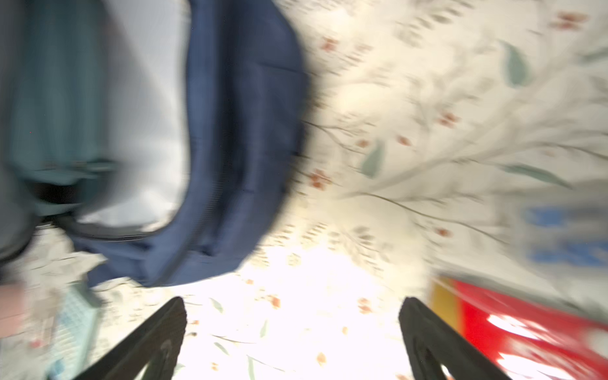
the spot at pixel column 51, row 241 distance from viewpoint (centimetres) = 39.0
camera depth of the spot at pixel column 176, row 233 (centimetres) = 16.0
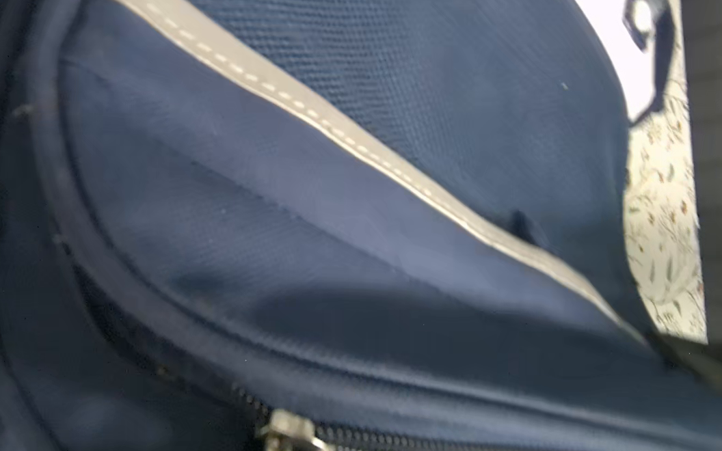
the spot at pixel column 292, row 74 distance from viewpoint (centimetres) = 9.0
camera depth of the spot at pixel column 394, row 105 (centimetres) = 11.3
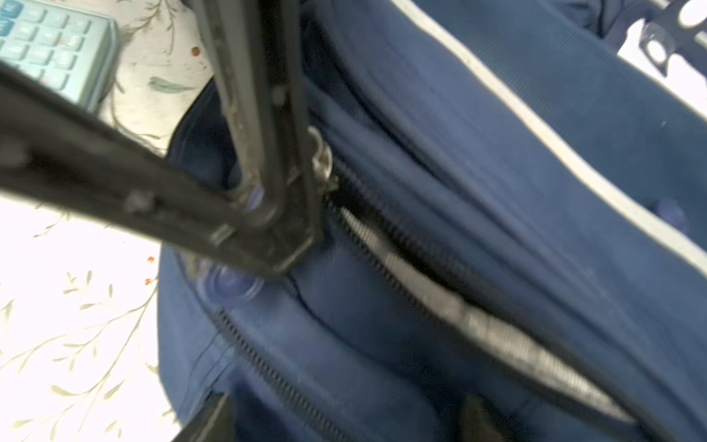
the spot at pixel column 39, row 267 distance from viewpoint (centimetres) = 15.3
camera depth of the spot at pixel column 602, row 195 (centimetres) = 10.9
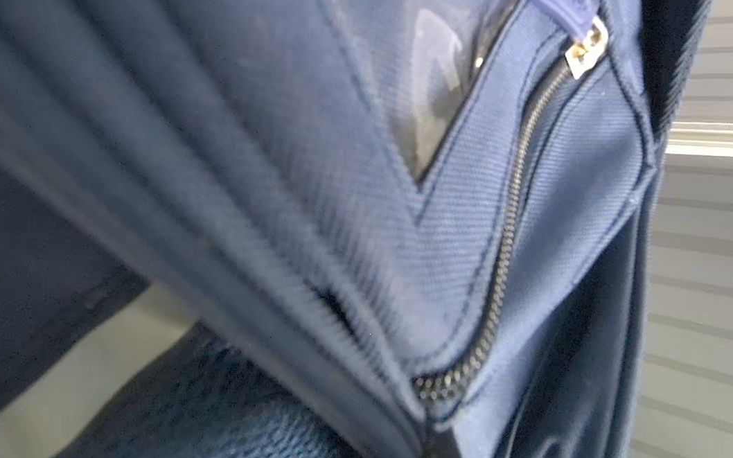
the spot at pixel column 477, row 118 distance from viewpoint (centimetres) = 8.9
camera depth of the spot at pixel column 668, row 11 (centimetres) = 14.2
